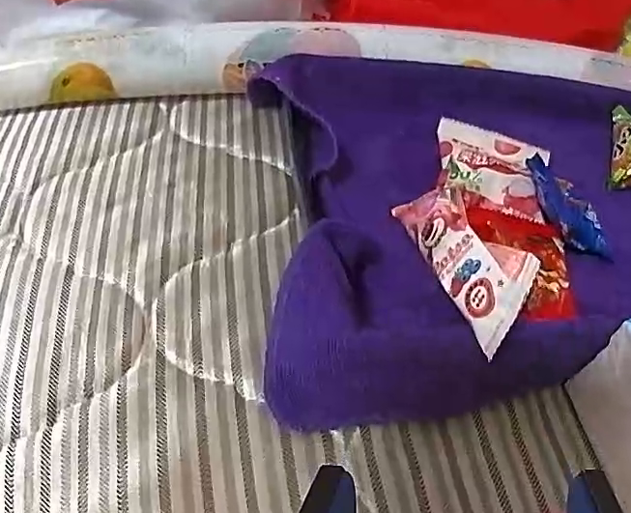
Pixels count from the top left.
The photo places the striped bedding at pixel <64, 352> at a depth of 23.6 centimeters.
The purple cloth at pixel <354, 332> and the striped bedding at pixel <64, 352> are 12.6 centimeters apart.
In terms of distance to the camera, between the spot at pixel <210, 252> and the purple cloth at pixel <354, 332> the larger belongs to the spot at pixel <210, 252>.
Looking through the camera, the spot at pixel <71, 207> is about 29.4 centimeters away.
